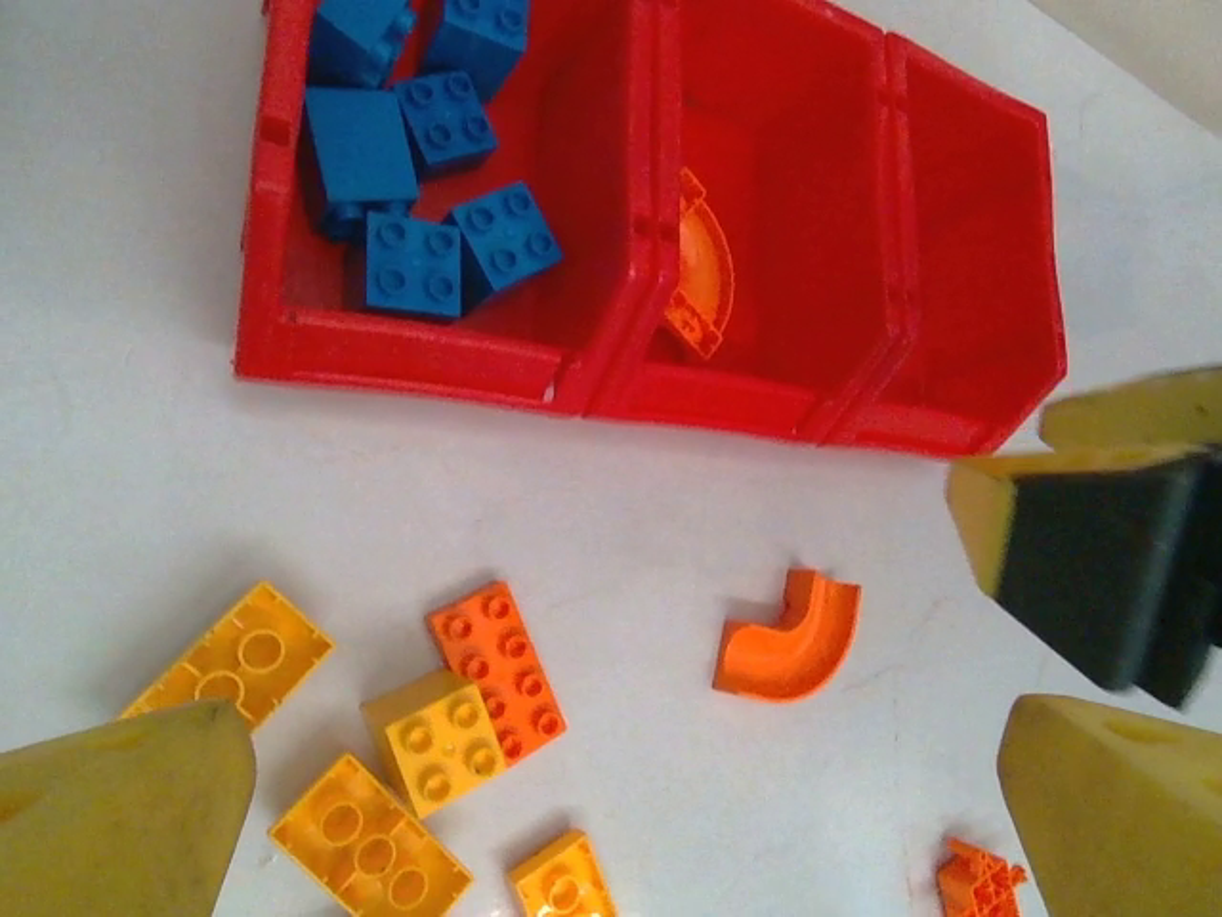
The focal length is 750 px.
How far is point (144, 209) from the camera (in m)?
0.246
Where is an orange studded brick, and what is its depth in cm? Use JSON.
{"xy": [482, 635], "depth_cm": 27.5}
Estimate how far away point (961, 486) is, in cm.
21.1
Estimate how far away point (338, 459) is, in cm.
26.7
